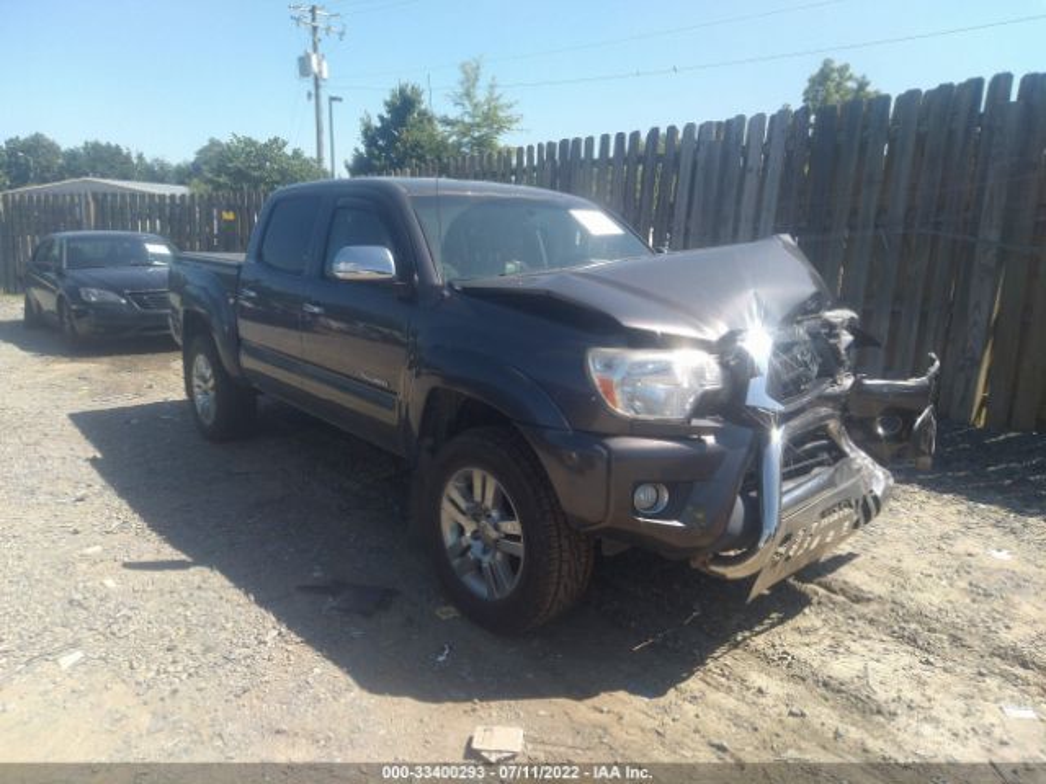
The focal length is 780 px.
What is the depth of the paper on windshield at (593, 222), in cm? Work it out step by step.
Opposite edges: (569, 211), (623, 232)
Actual span ≈ 34.9 cm
Span in pixels = √((623 − 569)² + (232 − 211)²) = 58 px
Distance = focal length × actual span ÷ span in pixels = 780 × 34.9 ÷ 58 = 469.3 cm
